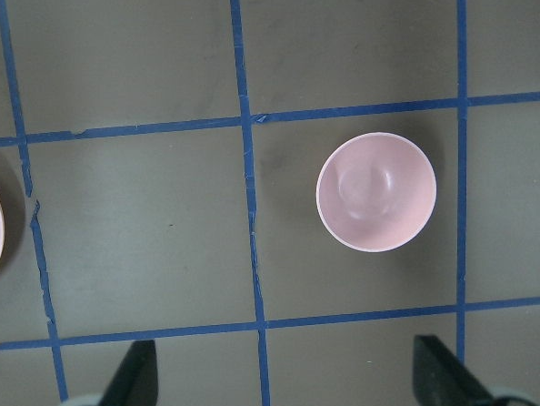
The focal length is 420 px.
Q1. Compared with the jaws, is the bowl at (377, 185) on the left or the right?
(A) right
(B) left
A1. (A)

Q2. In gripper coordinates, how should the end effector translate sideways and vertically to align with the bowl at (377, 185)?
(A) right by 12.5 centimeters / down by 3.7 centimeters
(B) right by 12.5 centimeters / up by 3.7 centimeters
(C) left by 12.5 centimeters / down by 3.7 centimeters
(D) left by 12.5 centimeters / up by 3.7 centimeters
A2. (B)

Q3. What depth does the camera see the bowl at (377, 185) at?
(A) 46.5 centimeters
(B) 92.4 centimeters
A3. (A)

